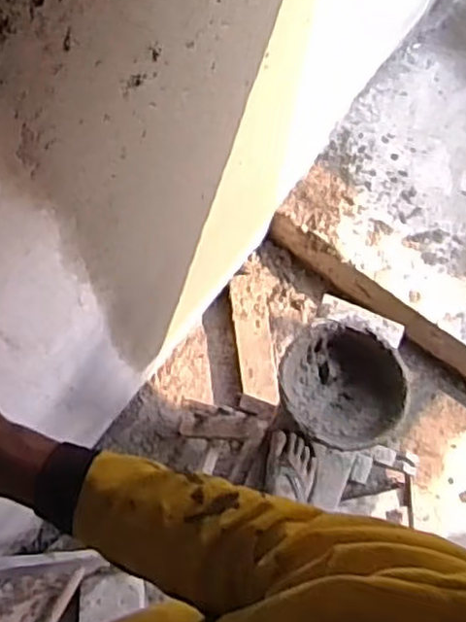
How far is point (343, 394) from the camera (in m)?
1.333
